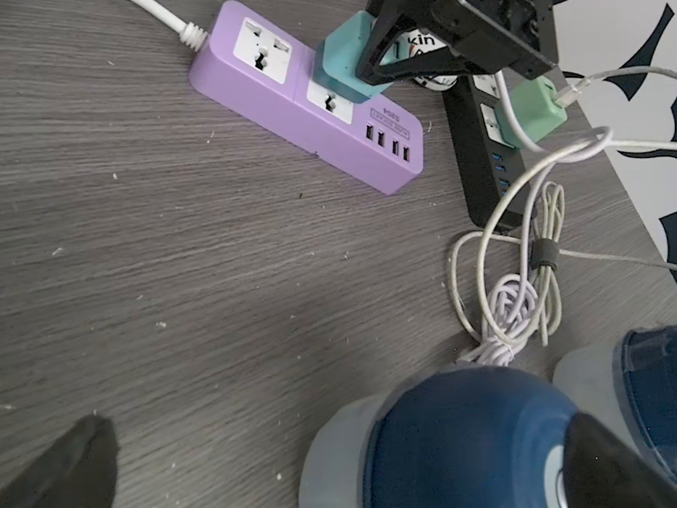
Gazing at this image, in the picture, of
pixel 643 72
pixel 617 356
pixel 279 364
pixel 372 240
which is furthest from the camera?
pixel 643 72

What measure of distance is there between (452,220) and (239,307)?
0.196 m

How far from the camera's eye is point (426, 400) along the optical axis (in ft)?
0.633

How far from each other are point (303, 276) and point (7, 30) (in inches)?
7.48

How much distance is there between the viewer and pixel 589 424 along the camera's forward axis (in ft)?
0.315

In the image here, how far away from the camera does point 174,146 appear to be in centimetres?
25.6

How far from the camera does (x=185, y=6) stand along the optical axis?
0.290m

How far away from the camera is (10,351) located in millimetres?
189

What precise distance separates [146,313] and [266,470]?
8.5 centimetres

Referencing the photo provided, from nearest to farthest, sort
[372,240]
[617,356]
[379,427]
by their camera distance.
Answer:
[379,427], [372,240], [617,356]

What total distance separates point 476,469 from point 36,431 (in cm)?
15.5

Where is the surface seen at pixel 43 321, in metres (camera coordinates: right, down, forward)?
(-0.118, 0.024, 0.198)

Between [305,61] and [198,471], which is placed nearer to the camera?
[198,471]

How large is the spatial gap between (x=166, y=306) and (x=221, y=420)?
0.054 m

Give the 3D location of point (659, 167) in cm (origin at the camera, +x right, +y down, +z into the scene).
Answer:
(41.9, -10.9, 63.5)

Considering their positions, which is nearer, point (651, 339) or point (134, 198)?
point (134, 198)

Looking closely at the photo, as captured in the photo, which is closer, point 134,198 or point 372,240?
point 134,198

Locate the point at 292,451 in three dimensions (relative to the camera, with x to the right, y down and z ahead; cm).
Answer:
(-2.2, 8.5, 24.7)

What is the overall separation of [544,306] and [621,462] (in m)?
0.339

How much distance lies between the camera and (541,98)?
375 millimetres

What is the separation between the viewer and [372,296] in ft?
1.006

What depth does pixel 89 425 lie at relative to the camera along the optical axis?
0.094 meters

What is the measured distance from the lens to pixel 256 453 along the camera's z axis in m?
0.235
